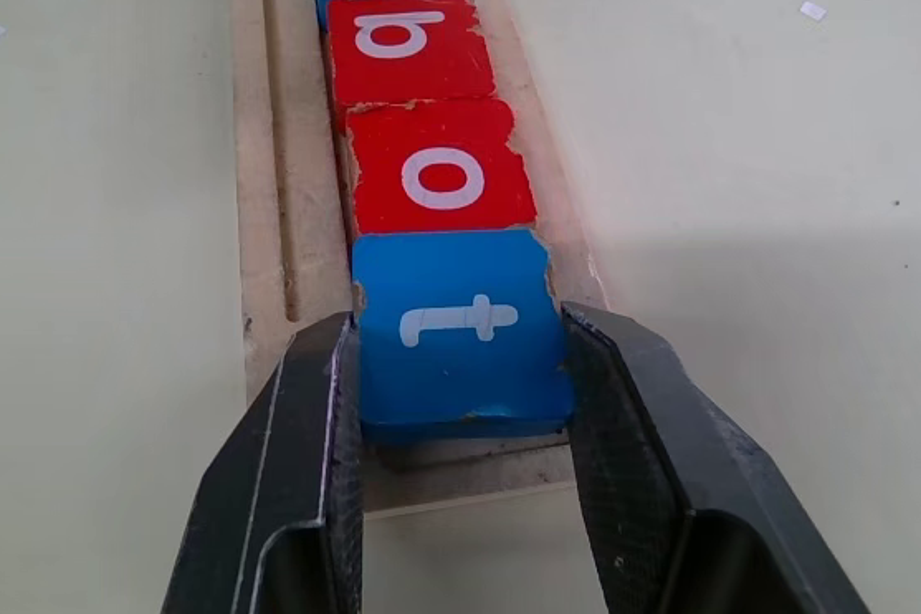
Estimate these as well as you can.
**Question:** Does a 60 millimetres opening suffice to grasp the blue block seen at column 462, row 333 across its width?
**Answer:** yes

**Question:** Say the depth of the blue block seen at column 462, row 333.
**Answer:** 94 millimetres

